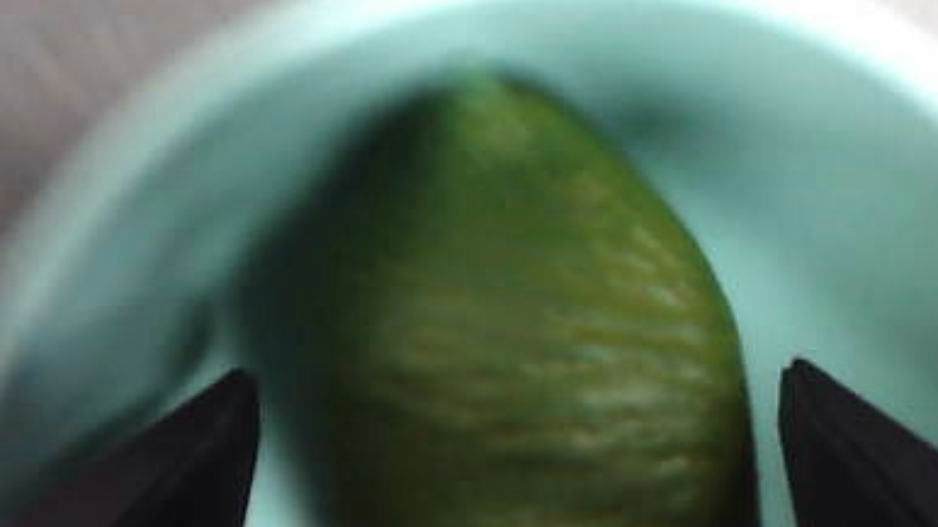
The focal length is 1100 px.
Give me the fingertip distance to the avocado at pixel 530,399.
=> 19 mm
